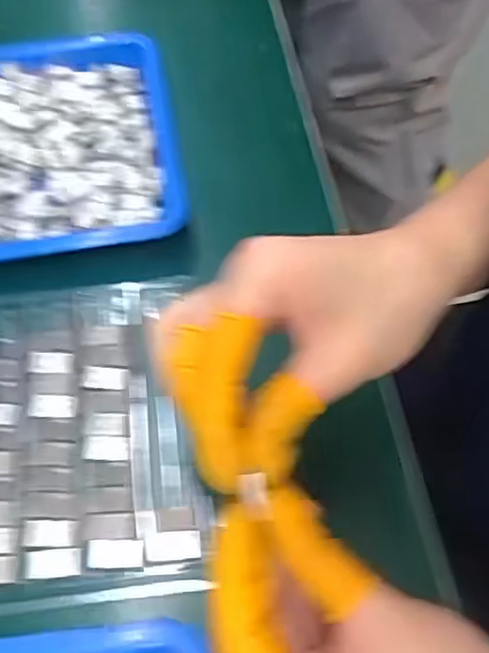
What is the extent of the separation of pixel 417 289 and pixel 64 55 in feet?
1.03

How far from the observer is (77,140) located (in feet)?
1.39

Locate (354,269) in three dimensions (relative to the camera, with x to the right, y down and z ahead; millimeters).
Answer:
(40, -22, 253)

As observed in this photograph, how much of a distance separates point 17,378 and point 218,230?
0.454ft

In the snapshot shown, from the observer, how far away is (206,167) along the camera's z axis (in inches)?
16.77

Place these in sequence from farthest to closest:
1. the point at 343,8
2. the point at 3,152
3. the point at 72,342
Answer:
the point at 343,8 → the point at 3,152 → the point at 72,342

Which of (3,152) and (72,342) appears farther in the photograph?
(3,152)

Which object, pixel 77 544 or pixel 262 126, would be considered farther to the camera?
pixel 262 126

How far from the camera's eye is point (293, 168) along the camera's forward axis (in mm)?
444

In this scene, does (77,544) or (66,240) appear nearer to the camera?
(77,544)

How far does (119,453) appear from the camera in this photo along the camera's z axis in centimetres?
33.5

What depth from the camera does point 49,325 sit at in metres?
0.36

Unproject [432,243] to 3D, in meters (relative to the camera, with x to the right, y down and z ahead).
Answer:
(0.071, -0.033, 0.266)

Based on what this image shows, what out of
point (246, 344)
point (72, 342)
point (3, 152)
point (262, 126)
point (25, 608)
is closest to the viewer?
point (246, 344)

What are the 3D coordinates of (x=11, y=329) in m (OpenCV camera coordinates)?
(-0.126, 0.001, 0.362)

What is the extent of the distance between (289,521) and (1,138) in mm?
309

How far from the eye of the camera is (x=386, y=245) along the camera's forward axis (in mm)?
261

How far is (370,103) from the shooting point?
2.568 feet

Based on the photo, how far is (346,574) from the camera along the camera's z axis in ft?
0.78

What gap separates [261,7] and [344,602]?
51.9 centimetres

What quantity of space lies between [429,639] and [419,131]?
744mm

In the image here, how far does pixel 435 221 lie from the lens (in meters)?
0.28

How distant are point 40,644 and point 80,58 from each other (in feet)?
1.17
